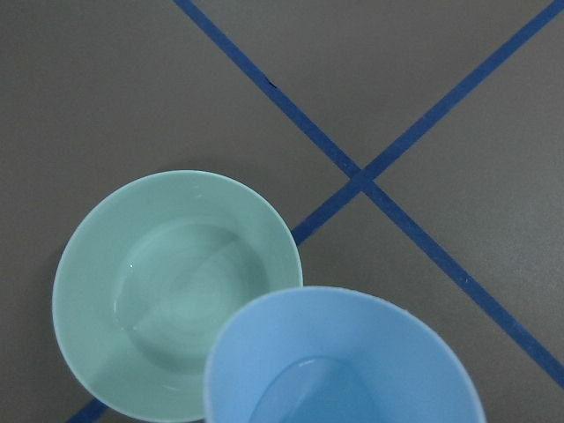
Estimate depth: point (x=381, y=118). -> roughly 279 millimeters
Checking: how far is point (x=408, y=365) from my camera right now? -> roughly 152 millimeters
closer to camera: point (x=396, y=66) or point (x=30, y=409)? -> point (x=30, y=409)
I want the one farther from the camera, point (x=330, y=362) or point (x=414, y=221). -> point (x=414, y=221)
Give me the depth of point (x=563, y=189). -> roughly 264 millimeters
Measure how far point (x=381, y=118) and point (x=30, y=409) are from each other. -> roughly 273 millimeters
